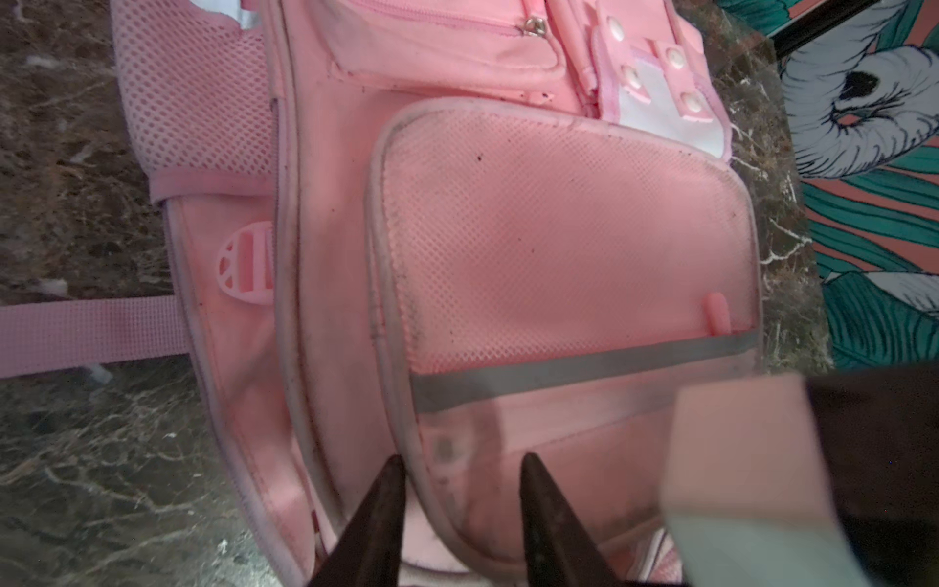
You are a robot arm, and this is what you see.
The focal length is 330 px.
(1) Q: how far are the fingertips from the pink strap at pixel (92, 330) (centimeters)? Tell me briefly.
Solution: Roughly 16.6 cm.
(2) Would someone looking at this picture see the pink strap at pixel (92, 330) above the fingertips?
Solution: Yes.
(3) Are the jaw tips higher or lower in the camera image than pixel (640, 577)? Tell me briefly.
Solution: The jaw tips are higher in the camera image.
